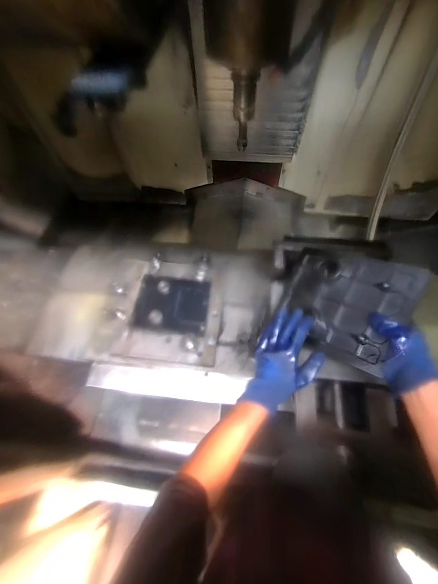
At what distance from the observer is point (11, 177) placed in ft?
4.47

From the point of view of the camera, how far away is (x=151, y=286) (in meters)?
0.87

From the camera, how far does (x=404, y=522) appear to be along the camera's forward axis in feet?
1.60

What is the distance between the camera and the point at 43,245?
1629mm

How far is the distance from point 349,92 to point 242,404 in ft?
4.45

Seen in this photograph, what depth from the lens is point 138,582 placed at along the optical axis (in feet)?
0.92

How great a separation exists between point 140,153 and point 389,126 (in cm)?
125.1

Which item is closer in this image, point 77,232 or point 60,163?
point 60,163

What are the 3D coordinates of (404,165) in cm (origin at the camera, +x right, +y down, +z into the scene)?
(104.4, -71.0, 141.0)

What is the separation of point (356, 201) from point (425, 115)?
0.49 metres

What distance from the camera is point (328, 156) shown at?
1337mm

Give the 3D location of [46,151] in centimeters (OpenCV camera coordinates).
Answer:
(-99.3, -80.8, 144.3)

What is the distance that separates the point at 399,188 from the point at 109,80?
65.25 inches

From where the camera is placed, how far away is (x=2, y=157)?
4.285 ft

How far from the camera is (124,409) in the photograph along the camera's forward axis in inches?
48.65

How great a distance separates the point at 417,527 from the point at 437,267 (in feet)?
5.17

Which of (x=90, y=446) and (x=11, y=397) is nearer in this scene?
(x=90, y=446)

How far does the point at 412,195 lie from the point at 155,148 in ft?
5.05

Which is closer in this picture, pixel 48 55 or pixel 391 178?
pixel 48 55

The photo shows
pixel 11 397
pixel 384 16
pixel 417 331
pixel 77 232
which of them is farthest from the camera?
pixel 77 232

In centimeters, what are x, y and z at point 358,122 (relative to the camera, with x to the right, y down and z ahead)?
(65.2, -79.1, 117.3)

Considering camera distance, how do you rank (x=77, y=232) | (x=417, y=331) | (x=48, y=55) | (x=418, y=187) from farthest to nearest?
(x=77, y=232)
(x=418, y=187)
(x=48, y=55)
(x=417, y=331)

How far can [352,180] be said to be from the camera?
4.573 feet
